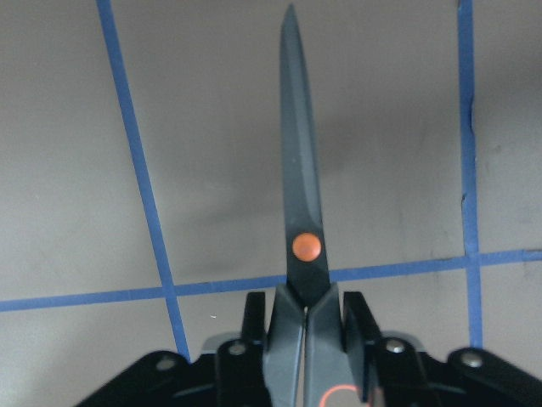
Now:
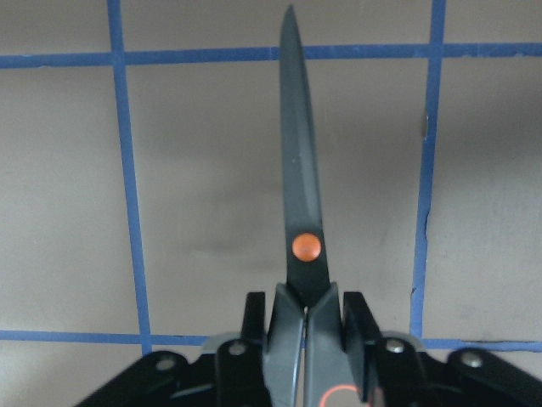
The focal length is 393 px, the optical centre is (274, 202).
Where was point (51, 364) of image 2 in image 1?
[74, 331]
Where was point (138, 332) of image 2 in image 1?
[159, 285]
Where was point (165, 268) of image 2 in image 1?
[180, 210]
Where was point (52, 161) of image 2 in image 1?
[45, 107]
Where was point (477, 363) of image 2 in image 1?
on the gripper
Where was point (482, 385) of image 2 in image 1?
on the gripper
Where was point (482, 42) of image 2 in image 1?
out of view
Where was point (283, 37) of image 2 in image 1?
moved
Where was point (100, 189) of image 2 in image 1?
[100, 131]
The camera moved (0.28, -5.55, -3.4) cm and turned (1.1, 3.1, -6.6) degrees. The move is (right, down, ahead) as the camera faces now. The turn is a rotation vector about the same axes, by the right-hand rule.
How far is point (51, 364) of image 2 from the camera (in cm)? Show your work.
Match in image 1: (74, 331)
Lens distortion: small
Corrected for the turn = (74, 331) rotated by (-1.1, -3.1, 6.6) degrees = (30, 317)
Disparity in y = 317 - 364 = -47 px
Pixels from centre = 317 - 202 = 115 px
Depth = (focal length * move down - pixels from centre * move ahead) / disparity = (393 * (-5.55) - 115 * (-3.4)) / (-47) = (-2181.15 - (-391)) / (-47) = -1790.15 / (-47) = 38.1 cm
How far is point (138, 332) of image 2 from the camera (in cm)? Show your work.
Match in image 1: (159, 285)
Lens distortion: small
Corrected for the turn = (159, 285) rotated by (-1.1, -3.1, 6.6) degrees = (126, 279)
Disparity in y = 279 - 332 = -53 px
Pixels from centre = 279 - 202 = 77 px
Depth = (focal length * move down - pixels from centre * move ahead) / disparity = (393 * (-5.55) - 77 * (-3.4)) / (-53) = (-2181.15 - (-261.8)) / (-53) = -1919.35 / (-53) = 36.2 cm
